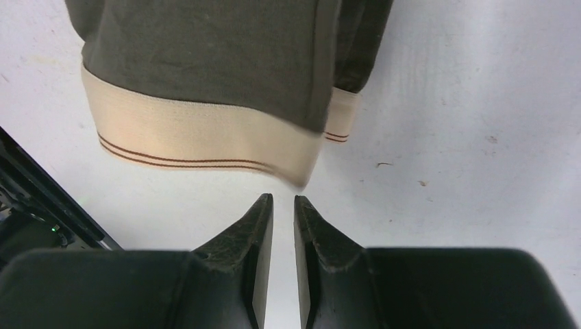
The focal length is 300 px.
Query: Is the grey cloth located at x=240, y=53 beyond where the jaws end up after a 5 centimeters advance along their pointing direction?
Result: No.
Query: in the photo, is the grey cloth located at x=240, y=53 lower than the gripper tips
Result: No.
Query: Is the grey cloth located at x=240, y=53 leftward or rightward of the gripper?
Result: Left.
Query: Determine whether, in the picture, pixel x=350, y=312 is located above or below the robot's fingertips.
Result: Below.
